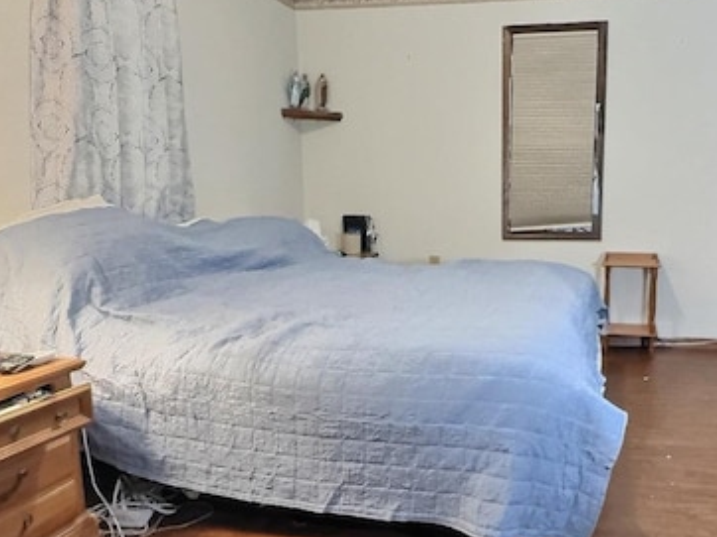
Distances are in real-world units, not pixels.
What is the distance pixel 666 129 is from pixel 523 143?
0.91 m

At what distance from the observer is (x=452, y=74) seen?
4.37m

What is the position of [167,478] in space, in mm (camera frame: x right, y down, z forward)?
(-549, 622, 2057)

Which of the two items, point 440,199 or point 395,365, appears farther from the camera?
point 440,199

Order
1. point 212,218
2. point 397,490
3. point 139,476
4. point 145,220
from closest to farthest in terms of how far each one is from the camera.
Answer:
1. point 397,490
2. point 139,476
3. point 145,220
4. point 212,218

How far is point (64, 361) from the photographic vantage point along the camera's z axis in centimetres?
196

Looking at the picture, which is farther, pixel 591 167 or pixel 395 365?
pixel 591 167

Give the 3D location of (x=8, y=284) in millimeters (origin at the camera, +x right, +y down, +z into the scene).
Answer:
(-1068, 54, 2281)

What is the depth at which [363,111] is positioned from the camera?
15.2 feet

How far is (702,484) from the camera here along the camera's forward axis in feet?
7.09

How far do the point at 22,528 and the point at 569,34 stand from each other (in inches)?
150

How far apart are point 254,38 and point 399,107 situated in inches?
39.5

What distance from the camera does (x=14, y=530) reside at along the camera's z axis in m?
1.79

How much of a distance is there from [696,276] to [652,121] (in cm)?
103

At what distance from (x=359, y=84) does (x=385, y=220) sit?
0.94 m

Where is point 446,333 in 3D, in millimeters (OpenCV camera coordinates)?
(267, 195, 1948)

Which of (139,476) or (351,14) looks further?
(351,14)

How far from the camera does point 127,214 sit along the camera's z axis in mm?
2743

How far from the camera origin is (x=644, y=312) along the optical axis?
4116 mm

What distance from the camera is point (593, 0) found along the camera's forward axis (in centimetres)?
401

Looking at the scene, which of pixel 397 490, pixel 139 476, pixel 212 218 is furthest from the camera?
pixel 212 218

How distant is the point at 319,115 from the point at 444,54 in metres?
0.92

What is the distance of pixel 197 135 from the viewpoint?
11.9 ft
